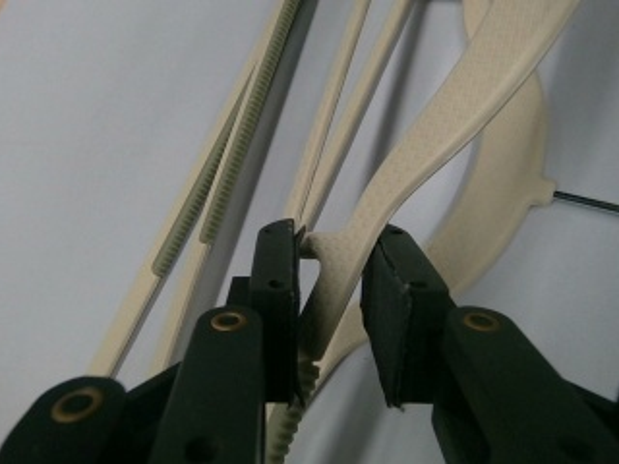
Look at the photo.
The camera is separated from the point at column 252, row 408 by 5 cm.
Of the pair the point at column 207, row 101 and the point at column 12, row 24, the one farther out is the point at column 12, row 24.
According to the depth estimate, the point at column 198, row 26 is 22 cm from the camera.
